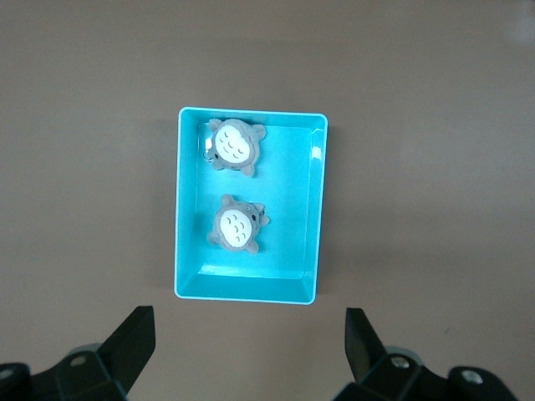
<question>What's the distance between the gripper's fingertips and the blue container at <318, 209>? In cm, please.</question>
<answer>40.4 cm</answer>
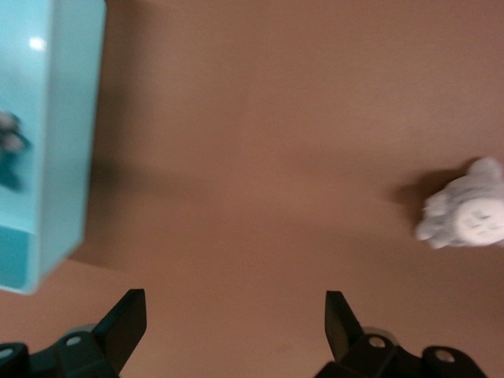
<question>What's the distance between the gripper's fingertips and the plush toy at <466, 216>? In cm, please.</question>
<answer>27.9 cm</answer>
